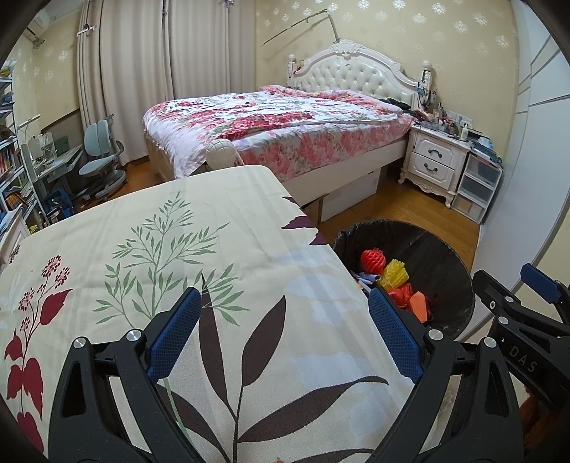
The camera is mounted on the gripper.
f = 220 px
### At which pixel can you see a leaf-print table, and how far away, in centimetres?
x=177, y=271, 22.4 cm

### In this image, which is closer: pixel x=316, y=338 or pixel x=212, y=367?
Pixel x=212, y=367 is closer.

